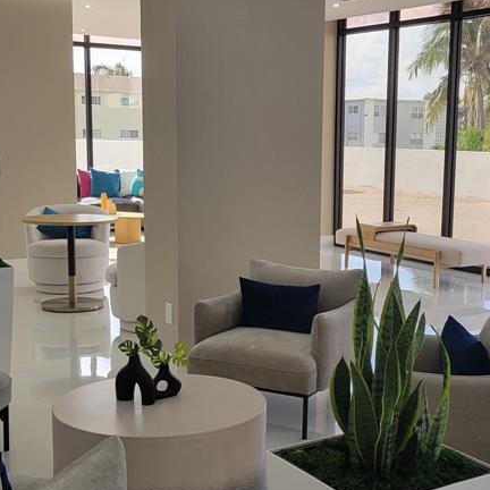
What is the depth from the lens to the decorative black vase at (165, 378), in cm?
355.5
